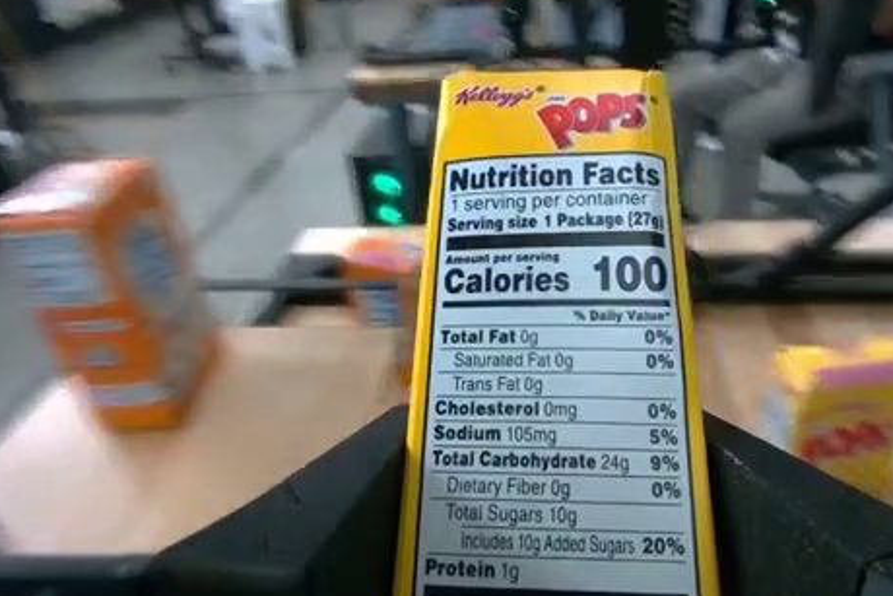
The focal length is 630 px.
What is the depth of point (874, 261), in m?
0.654
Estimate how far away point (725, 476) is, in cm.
8.3
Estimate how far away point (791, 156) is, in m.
2.056
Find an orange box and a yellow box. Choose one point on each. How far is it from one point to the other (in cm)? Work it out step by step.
Orange box: at (84, 230), depth ≈ 25.7 cm
Yellow box: at (843, 408), depth ≈ 36.7 cm
Gap across the image ≈ 38.4 cm
Depth gap = 36.7 − 25.7 = 11.0 cm
Distance = √(gap across the image² + depth gap²) = √(38.4² + 11.0²) = 39.9 cm
